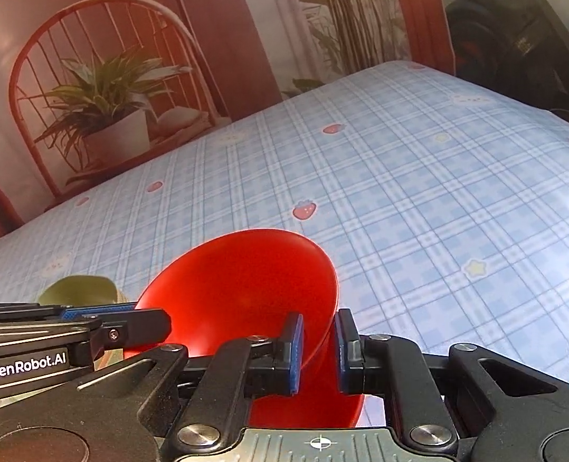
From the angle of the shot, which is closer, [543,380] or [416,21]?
[543,380]

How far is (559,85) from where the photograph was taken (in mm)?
589

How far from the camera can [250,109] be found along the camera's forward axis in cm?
78.4

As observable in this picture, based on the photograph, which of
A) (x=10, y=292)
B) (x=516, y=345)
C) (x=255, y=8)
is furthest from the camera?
(x=255, y=8)

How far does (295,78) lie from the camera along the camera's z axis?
0.761m

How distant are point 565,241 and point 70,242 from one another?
0.631 metres

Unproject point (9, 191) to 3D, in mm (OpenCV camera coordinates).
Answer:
(-638, -87, 746)

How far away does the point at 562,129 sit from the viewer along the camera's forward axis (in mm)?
391

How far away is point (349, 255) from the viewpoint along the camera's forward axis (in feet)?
1.096

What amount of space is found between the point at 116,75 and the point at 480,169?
2.154ft

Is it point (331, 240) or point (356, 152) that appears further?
point (356, 152)

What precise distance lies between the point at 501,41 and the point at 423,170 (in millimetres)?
563

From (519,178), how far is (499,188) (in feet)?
0.087

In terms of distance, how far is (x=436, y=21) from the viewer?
0.712 m

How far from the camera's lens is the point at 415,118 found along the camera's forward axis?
18.26 inches

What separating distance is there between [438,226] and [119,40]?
0.649m

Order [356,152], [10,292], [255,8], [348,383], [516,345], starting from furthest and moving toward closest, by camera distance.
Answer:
[255,8], [10,292], [356,152], [516,345], [348,383]

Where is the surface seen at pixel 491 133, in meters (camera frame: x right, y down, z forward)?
(0.232, -0.112, 0.392)

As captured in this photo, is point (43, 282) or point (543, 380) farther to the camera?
point (43, 282)

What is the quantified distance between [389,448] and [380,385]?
0.037 m

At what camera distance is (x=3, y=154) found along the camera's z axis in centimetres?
69.5

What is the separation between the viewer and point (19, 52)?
58.5cm

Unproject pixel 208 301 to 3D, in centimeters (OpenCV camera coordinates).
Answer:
(-4.0, 3.7, 20.1)
